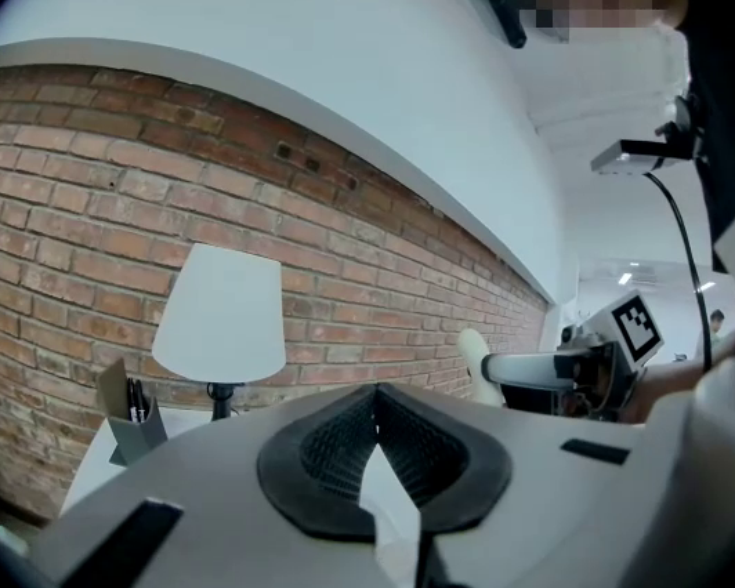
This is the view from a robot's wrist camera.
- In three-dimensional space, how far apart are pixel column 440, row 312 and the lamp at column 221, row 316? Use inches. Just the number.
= 29.2
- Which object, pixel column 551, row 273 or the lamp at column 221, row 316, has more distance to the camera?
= pixel column 551, row 273
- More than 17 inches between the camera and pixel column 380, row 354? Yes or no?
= yes
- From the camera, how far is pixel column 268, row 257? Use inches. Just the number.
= 17.1
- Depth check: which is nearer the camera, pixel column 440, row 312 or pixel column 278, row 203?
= pixel column 278, row 203
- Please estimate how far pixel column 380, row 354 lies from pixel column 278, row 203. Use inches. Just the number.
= 20.1
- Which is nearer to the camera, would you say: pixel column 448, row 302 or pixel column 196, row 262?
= pixel column 196, row 262
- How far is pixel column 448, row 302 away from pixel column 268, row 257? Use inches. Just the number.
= 27.3
